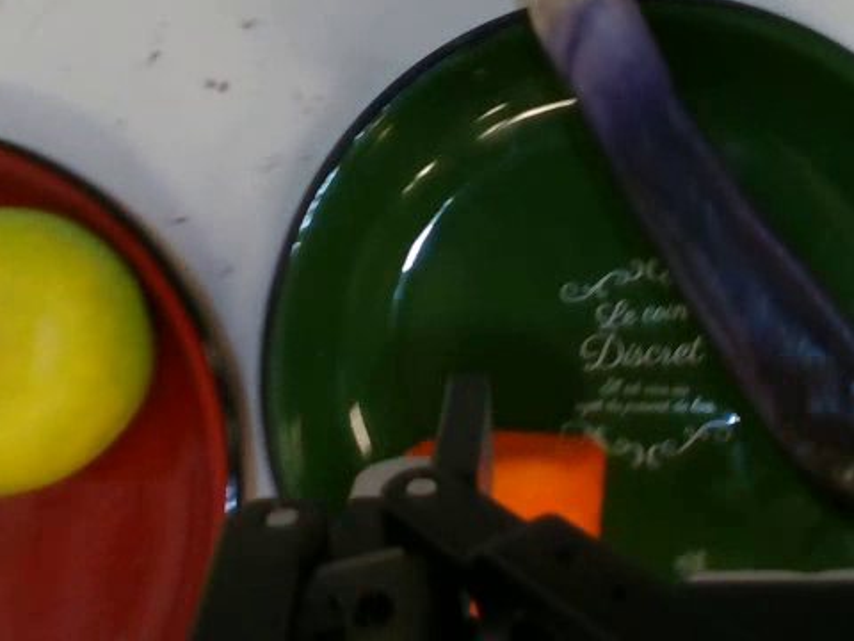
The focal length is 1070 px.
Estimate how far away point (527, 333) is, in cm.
34.9
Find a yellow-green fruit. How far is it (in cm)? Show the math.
Pixel: (36, 348)
Opposite edges: (56, 214), (56, 481)
Apparent size = 481 - 214 = 267 px
Actual size ≈ 7.9 cm
Depth = focal length · actual size / apparent size = 1070 · 7.9 / 267 = 31.7 cm
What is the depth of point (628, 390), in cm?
34.2
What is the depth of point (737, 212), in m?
0.324
